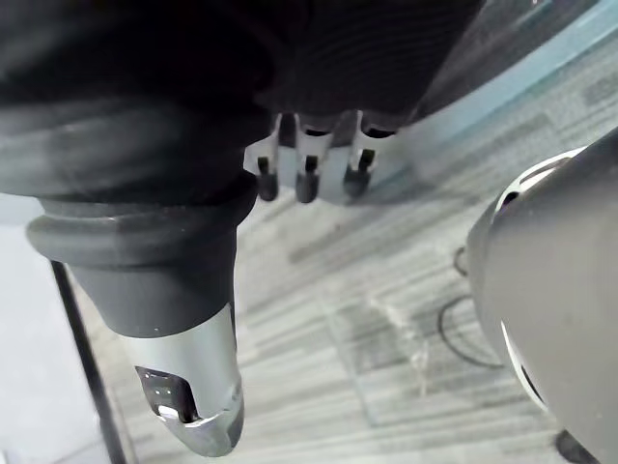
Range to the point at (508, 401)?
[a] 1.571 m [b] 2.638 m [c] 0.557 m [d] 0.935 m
c
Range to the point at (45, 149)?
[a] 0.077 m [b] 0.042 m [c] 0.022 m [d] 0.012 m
a
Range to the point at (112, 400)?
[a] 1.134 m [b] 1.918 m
a
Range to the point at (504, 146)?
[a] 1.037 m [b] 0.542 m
b
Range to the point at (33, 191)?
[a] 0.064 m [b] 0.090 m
a
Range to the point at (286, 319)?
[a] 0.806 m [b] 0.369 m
a
